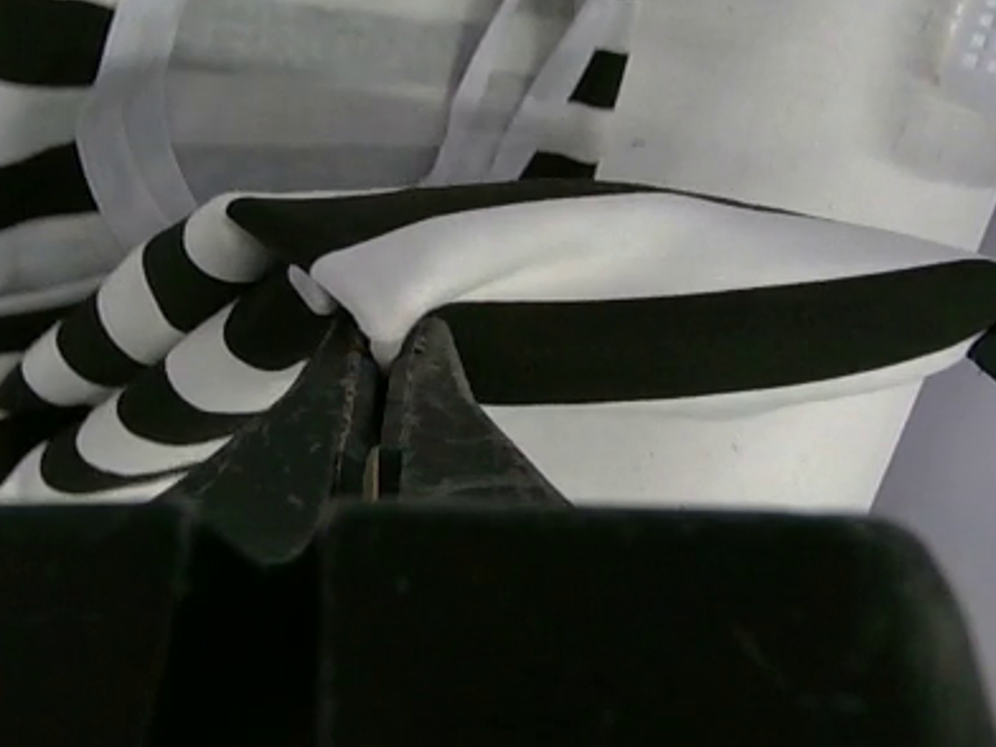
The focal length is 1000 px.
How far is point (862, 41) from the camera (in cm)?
46.2
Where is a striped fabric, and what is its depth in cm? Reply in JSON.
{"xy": [590, 296], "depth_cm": 17.2}
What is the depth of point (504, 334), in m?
0.16
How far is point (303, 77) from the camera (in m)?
0.27
